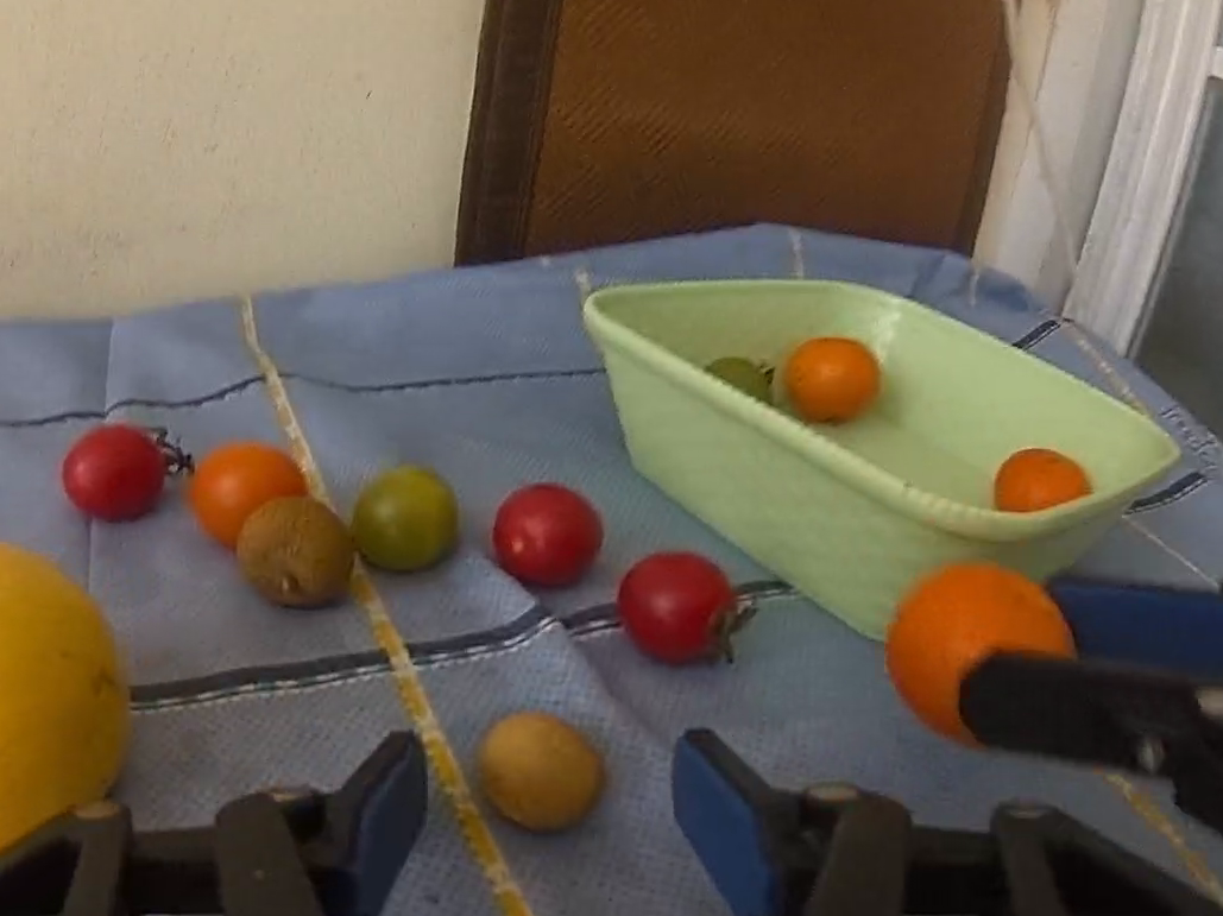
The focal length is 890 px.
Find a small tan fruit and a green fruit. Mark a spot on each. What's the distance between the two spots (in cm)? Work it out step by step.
Small tan fruit: pixel (544, 777), depth ≈ 16.6 cm
Green fruit: pixel (407, 509), depth ≈ 23.0 cm
Gap in the image plane ≈ 6.6 cm
Depth gap = 23.0 - 16.6 = 6.4 cm
Total distance = √(gap in the image plane² + depth gap²) = √(6.6² + 6.4²) = 9.2 cm
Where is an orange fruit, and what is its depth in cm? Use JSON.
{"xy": [968, 611], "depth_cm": 16.0}
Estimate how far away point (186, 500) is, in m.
0.254
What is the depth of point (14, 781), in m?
0.127
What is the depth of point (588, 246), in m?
0.461
